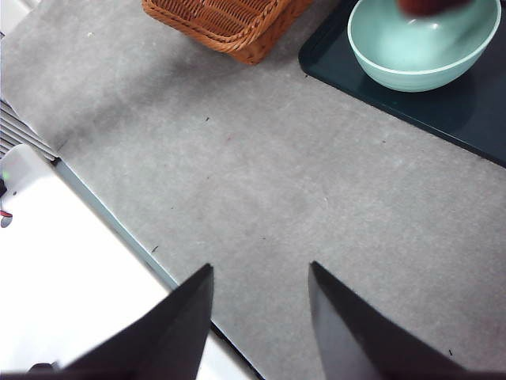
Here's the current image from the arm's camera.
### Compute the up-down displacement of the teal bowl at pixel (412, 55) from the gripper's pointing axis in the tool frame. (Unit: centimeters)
up: 6.7

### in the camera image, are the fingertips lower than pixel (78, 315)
no

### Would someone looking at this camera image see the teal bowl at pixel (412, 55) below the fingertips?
no

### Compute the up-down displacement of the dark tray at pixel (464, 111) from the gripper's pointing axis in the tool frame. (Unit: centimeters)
up: 2.1

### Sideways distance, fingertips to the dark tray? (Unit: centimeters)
right: 18.2

